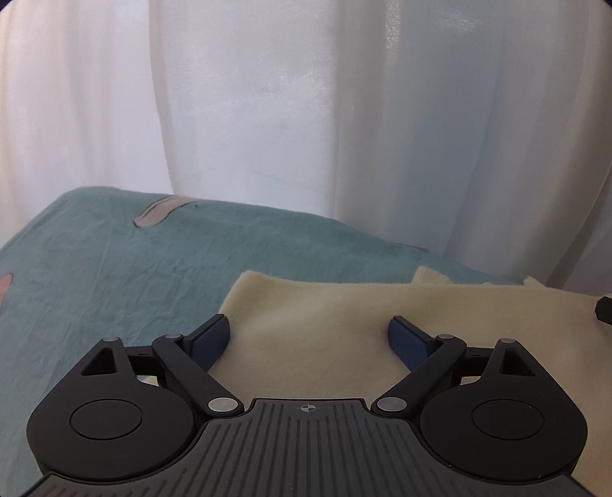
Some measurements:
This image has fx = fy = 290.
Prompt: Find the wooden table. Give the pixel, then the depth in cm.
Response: The camera can't see the wooden table from here.

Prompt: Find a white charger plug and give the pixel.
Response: No white charger plug in view, so I can't say.

